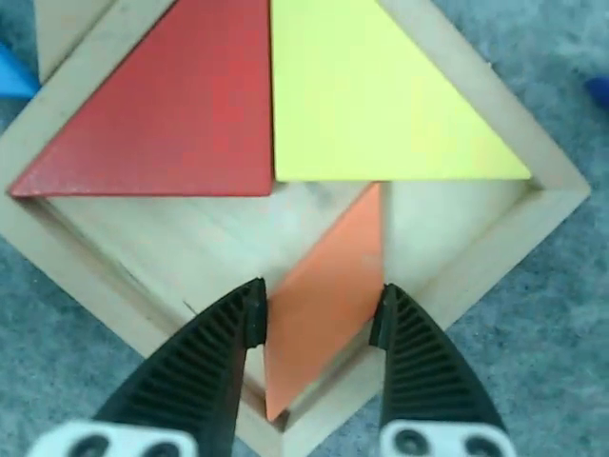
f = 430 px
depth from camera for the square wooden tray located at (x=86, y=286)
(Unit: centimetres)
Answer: The square wooden tray located at (x=86, y=286) sits about 13.1 cm away.
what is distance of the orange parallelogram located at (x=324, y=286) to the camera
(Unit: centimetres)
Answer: Depth: 13.1 cm.
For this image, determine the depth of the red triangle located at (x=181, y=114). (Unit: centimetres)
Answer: Around 12.3 cm.
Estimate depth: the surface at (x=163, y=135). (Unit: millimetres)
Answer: Depth: 124 mm.
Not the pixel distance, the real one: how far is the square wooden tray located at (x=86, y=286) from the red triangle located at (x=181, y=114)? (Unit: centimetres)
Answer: Straight line: 5.9 cm.
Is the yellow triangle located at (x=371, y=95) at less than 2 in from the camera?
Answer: No.
